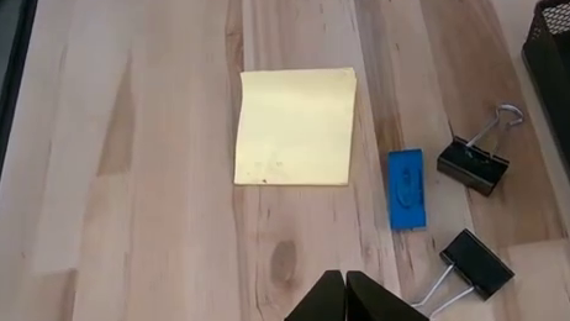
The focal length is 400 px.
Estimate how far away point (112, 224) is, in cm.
28.7
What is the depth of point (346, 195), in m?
0.244
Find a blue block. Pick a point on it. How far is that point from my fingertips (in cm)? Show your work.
Where the fingertips would meet: pixel (349, 285), depth ≈ 10.9 cm
Blue block: pixel (405, 189), depth ≈ 22.8 cm
Forward = object depth - fingertip depth = 22.8 - 10.9 = 11.9 cm
Right of the fingertips ≈ 4.3 cm
Down from the fingertips ≈ -3.4 cm
Straight-line distance = sqrt(forward^2 + right^2 + down^2) = sqrt(11.9^2 + 4.3^2 + (-3.4)^2) = 13.1 cm
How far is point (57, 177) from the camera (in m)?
0.318
